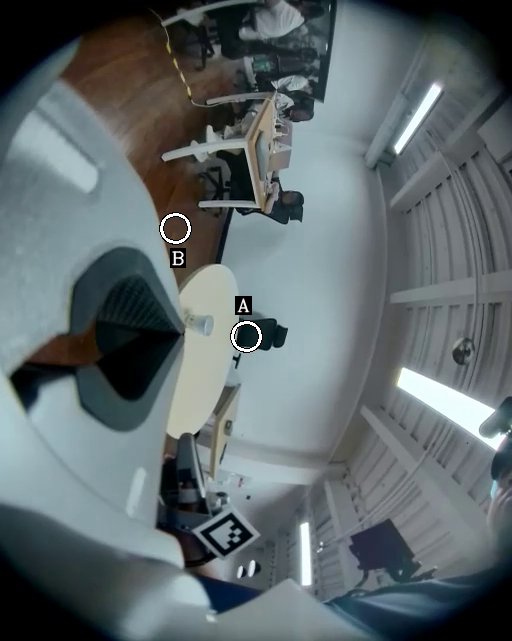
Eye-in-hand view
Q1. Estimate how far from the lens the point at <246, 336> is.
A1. Approximately 1.79 m.

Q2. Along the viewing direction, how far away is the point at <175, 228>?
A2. Approximately 1.07 m.

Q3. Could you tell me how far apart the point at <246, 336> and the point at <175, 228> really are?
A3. Approximately 1.32 m.

